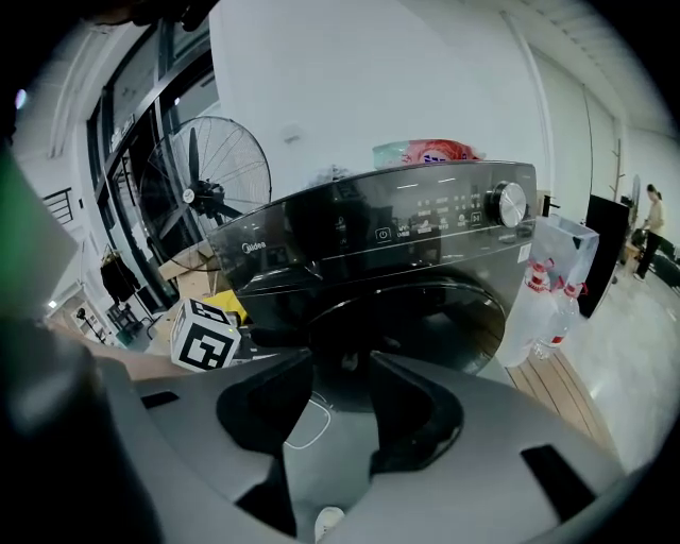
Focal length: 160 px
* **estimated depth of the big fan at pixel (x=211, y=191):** 60.3 cm
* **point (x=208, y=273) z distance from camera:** 94.1 cm
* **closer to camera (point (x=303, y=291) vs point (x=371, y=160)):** point (x=303, y=291)
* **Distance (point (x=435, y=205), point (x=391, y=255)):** 8.3 cm
